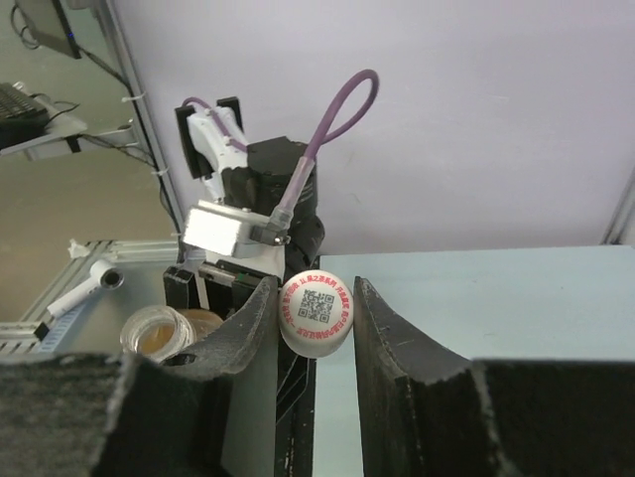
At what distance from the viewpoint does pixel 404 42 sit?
2.270 feet

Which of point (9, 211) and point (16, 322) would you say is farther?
point (9, 211)

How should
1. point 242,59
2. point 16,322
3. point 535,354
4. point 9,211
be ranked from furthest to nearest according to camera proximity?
point 9,211
point 16,322
point 242,59
point 535,354

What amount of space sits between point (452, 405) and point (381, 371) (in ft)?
0.10

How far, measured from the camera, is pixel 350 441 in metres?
0.56

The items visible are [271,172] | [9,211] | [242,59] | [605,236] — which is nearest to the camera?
[271,172]

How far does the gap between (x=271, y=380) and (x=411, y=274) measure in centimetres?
76.8

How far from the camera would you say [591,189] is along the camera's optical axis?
0.84 metres

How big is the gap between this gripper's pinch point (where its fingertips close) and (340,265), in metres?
0.73

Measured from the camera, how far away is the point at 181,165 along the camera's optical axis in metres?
0.84

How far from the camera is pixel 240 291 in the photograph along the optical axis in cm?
29.2

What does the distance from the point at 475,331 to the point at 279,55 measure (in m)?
0.62

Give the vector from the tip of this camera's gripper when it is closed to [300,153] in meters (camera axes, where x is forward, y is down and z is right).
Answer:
(0.178, -0.091, -0.017)

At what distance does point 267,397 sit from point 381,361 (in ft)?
0.12

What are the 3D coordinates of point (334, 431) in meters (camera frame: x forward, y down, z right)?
(0.574, 0.283, 0.019)

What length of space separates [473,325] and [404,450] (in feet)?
2.35

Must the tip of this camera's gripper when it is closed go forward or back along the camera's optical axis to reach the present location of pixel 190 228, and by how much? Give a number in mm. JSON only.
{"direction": "forward", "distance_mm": 99}

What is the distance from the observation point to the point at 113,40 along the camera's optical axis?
26.58 inches

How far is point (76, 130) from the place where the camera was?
62.5 centimetres

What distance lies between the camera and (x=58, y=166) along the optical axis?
932 millimetres

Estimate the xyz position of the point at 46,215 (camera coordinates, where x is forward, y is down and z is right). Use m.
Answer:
(0.998, -0.068, -0.717)

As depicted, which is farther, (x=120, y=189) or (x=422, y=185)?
(x=120, y=189)

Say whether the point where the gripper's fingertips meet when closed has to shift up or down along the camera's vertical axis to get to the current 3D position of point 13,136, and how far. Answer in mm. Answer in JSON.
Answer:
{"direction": "up", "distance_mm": 169}

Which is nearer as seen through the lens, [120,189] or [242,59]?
[242,59]

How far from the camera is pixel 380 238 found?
94.3cm

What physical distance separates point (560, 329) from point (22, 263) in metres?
1.34

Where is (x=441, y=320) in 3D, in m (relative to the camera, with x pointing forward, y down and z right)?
(0.732, 0.150, 0.225)
